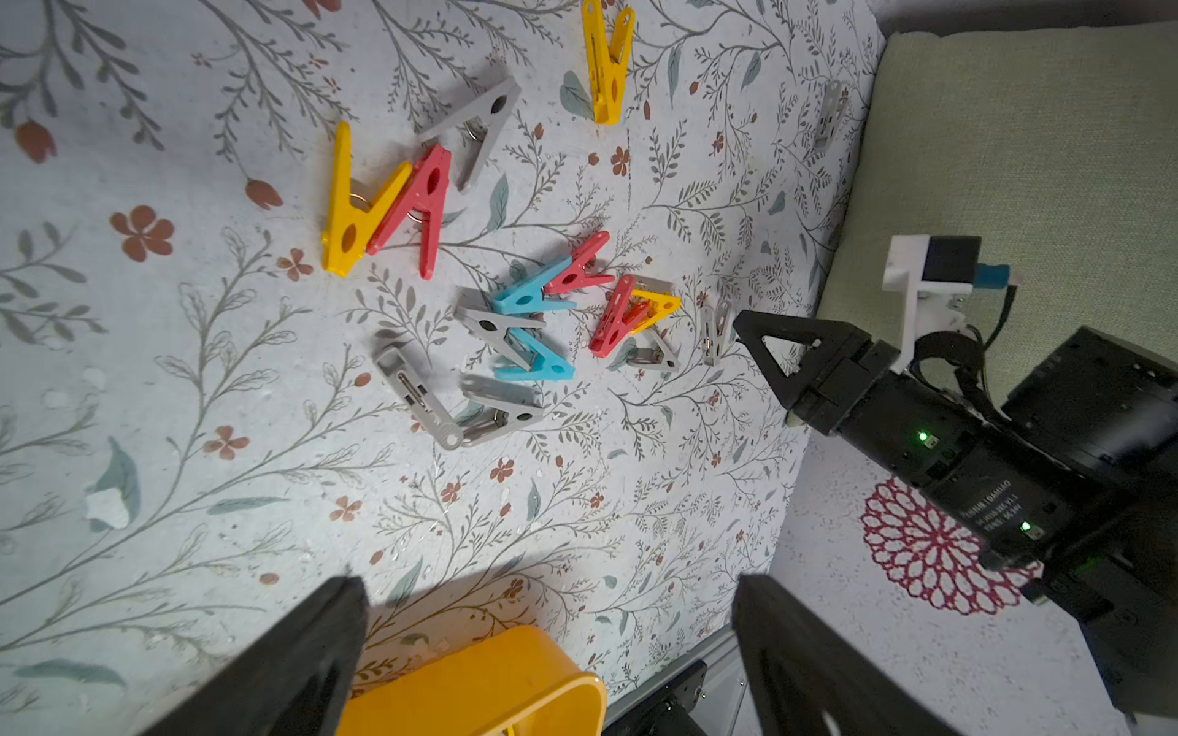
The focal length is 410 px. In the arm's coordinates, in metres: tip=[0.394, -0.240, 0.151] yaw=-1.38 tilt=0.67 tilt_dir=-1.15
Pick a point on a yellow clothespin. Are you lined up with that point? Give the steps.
Yellow clothespin: pixel (607, 57)
Spot straight below the gripper: (380, 392)
Offset right in the picture ≈ 0.139 m
Offset up in the picture ≈ 0.156 m
Picture right, in the arm's axes = (cos(yaw), sin(yaw)) = (cos(-1.38), sin(-1.38)) = (0.190, -0.982)
Picture up, in the arm's axes = (-sin(yaw), cos(yaw)) = (0.982, 0.190)
Move = offset right · picture right + offset up · picture up = 0.139 · (0.190, -0.982) + 0.156 · (0.982, 0.190) = (0.180, -0.107) m
Goal = tip + move = (0.394, -0.240) + (0.180, -0.107) = (0.574, -0.347) m
Length of the move = √(0.180² + (-0.107)²) = 0.209 m
Lined up (within 0.02 m)? 0.209 ≥ 0.02, so no
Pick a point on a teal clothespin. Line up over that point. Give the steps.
Teal clothespin: pixel (550, 366)
Spot straight below the gripper: (380, 392)
Offset right in the picture ≈ 0.097 m
Offset up in the picture ≈ -0.004 m
Picture right, in the arm's axes = (cos(yaw), sin(yaw)) = (cos(-1.38), sin(-1.38)) = (0.190, -0.982)
Picture up, in the arm's axes = (-sin(yaw), cos(yaw)) = (0.982, 0.190)
Move = offset right · picture right + offset up · picture up = 0.097 · (0.190, -0.982) + (-0.004) · (0.982, 0.190) = (0.015, -0.096) m
Goal = tip + move = (0.394, -0.240) + (0.015, -0.096) = (0.409, -0.336) m
Length of the move = √(0.015² + (-0.096)²) = 0.097 m
Lined up already (within 0.02 m)? 0.097 ≥ 0.02, so no
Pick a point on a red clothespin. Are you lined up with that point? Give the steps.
Red clothespin: pixel (423, 195)
Spot straight below the gripper: (380, 392)
Offset right in the picture ≈ 0.028 m
Offset up in the picture ≈ 0.087 m
Picture right, in the arm's axes = (cos(yaw), sin(yaw)) = (cos(-1.38), sin(-1.38)) = (0.190, -0.982)
Picture up, in the arm's axes = (-sin(yaw), cos(yaw)) = (0.982, 0.190)
Move = offset right · picture right + offset up · picture up = 0.028 · (0.190, -0.982) + 0.087 · (0.982, 0.190) = (0.091, -0.011) m
Goal = tip + move = (0.394, -0.240) + (0.091, -0.011) = (0.485, -0.251) m
Length of the move = √(0.091² + (-0.011)²) = 0.092 m
Lined up (within 0.02 m)? 0.092 ≥ 0.02, so no
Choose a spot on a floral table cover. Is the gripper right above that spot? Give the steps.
Floral table cover: pixel (218, 463)
Spot straight below the gripper: (380, 392)
Offset right in the picture ≈ -0.068 m
Offset up in the picture ≈ -0.013 m
Picture right, in the arm's axes = (cos(yaw), sin(yaw)) = (cos(-1.38), sin(-1.38)) = (0.190, -0.982)
Picture up, in the arm's axes = (-sin(yaw), cos(yaw)) = (0.982, 0.190)
Move = offset right · picture right + offset up · picture up = -0.068 · (0.190, -0.982) + (-0.013) · (0.982, 0.190) = (-0.026, 0.064) m
Goal = tip + move = (0.394, -0.240) + (-0.026, 0.064) = (0.368, -0.176) m
Length of the move = √((-0.026)² + 0.064²) = 0.069 m
Lined up (within 0.02 m)? 0.069 ≥ 0.02, so no
